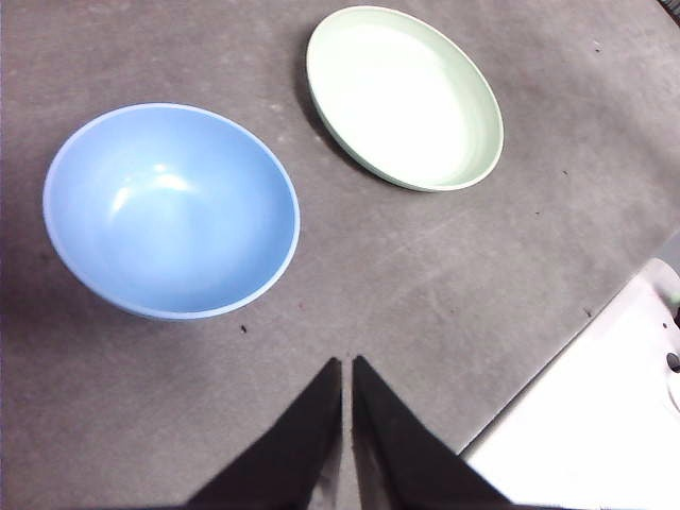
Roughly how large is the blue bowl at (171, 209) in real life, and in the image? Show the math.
Physical span ≈ 13.6 cm
Edge pixels: (44, 211), (299, 211)
Span in pixels = 299 - 44 = 255 px
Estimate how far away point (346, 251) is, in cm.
37.1
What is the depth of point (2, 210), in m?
0.29
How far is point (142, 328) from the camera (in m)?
0.29
